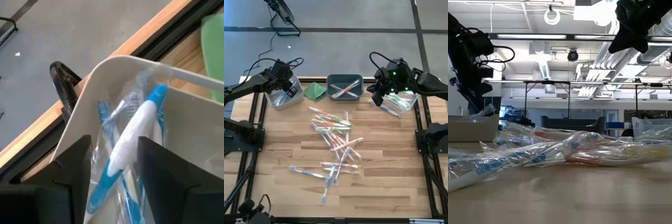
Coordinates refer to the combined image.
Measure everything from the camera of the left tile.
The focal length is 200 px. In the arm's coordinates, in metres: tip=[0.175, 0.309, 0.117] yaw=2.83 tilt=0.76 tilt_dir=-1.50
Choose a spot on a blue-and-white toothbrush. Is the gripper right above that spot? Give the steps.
Blue-and-white toothbrush: at (128, 138)
Going straight down, the gripper lands at: (125, 154)
Error right in the picture ≈ 0.003 m
Error up in the picture ≈ 0.010 m
Picture right, in the arm's axes = (cos(yaw), sin(yaw)) = (cos(2.83), sin(2.83)) = (-0.952, 0.307)
Picture up, in the arm's axes = (-sin(yaw), cos(yaw)) = (-0.307, -0.952)
Move = error right * picture right + error up * picture up = 0.003 * (-0.952, 0.307) + 0.010 * (-0.307, -0.952) = (-0.006, -0.009) m
Goal = tip + move = (0.175, 0.309) + (-0.006, -0.009) = (0.169, 0.300) m
Length of the move = sqrt((-0.006)^2 + (-0.009)^2) = 0.011 m
Lined up (within 0.02 m)? 0.011 < 0.02, so yes
